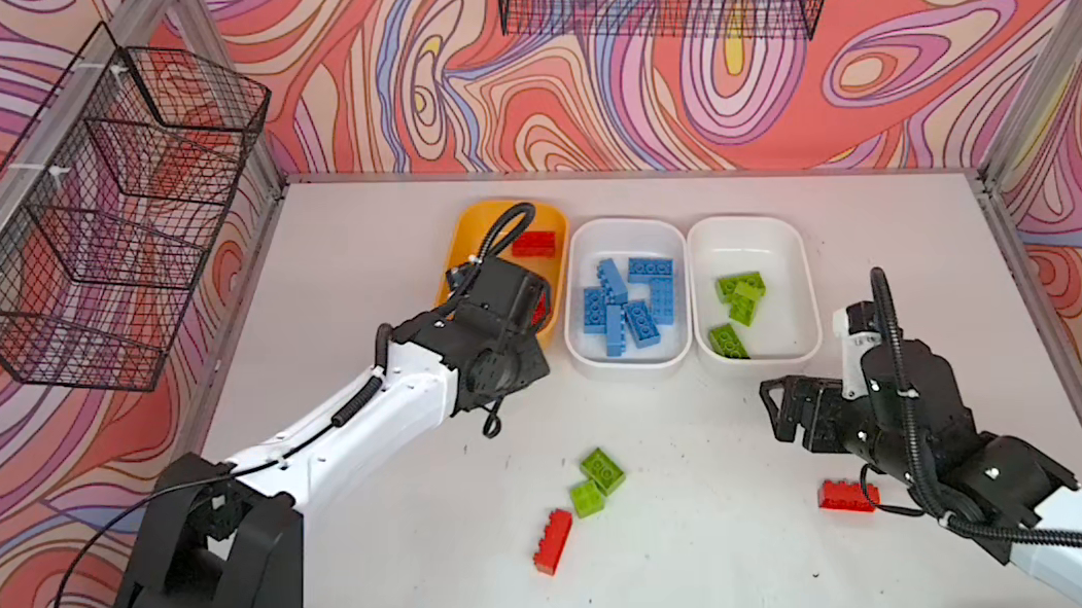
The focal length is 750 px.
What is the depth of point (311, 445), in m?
0.489
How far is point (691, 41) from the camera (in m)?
1.116
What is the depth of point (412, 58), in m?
1.122
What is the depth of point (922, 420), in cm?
59.8
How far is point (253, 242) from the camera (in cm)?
121.4
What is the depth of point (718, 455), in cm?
93.2
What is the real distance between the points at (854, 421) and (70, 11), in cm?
90.8
